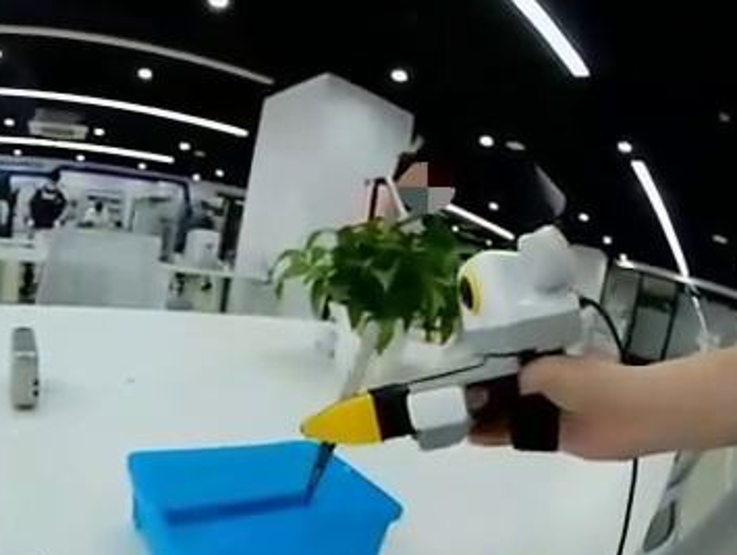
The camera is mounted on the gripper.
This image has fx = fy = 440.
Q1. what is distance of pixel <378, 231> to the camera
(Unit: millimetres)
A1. 840 millimetres.

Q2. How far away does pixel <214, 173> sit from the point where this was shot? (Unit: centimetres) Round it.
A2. 494 centimetres.

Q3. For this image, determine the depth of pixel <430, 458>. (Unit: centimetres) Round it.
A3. 51 centimetres.

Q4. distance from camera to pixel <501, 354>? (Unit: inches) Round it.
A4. 10 inches.

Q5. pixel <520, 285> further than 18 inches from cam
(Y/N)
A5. N.

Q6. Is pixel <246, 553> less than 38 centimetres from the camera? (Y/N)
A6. Y.

